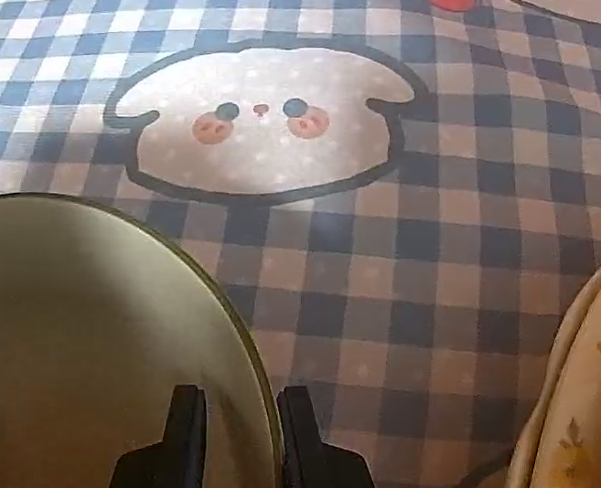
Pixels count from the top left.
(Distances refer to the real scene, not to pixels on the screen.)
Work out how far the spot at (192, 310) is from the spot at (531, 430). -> 8.9 cm
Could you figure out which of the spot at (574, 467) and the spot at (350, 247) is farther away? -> It would be the spot at (350, 247).
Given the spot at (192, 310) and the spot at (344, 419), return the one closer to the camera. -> That would be the spot at (192, 310).
